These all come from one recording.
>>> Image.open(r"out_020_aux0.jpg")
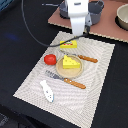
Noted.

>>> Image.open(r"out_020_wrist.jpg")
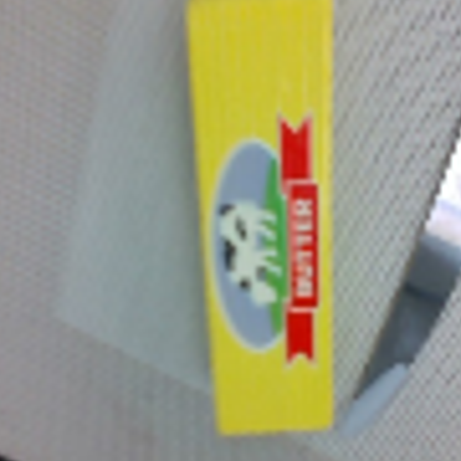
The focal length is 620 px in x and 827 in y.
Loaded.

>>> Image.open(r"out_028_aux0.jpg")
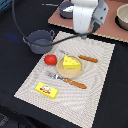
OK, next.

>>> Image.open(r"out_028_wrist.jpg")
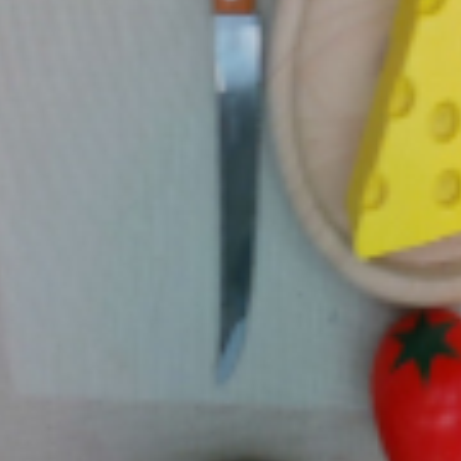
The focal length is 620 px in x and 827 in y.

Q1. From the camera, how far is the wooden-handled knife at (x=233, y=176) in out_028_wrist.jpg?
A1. By my estimate, the wooden-handled knife at (x=233, y=176) in out_028_wrist.jpg is 25.5 centimetres from the camera.

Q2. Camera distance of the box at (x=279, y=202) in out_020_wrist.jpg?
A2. Looking through the camera, the box at (x=279, y=202) in out_020_wrist.jpg is about 17.3 centimetres away.

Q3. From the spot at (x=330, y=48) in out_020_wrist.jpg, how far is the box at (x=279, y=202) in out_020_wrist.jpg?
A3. Between the spot at (x=330, y=48) in out_020_wrist.jpg and the box at (x=279, y=202) in out_020_wrist.jpg, the distance is 3.3 centimetres.

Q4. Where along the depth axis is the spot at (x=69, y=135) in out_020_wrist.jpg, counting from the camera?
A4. From the lens, the spot at (x=69, y=135) in out_020_wrist.jpg is about 17.7 centimetres away.

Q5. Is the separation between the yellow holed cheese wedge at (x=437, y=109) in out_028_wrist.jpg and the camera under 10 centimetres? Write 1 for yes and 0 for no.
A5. 0

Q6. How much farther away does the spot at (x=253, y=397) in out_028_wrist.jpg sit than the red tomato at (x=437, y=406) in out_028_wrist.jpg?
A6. The additional distance from the camera to the spot at (x=253, y=397) in out_028_wrist.jpg, beyond the red tomato at (x=437, y=406) in out_028_wrist.jpg, is 4.0 centimetres.

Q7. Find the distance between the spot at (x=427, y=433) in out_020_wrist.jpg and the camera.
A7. The camera is separated from the spot at (x=427, y=433) in out_020_wrist.jpg by 21.9 centimetres.

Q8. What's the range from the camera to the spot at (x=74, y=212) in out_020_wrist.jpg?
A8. Along the camera's viewing axis, the spot at (x=74, y=212) in out_020_wrist.jpg is 18.4 centimetres out.

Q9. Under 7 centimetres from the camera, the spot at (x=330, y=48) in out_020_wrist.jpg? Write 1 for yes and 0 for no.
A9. 0

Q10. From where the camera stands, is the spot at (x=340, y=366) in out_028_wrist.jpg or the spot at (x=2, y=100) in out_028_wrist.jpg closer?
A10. Looking at the spot at (x=340, y=366) in out_028_wrist.jpg and the spot at (x=2, y=100) in out_028_wrist.jpg, the camera sits closer to the spot at (x=2, y=100) in out_028_wrist.jpg.

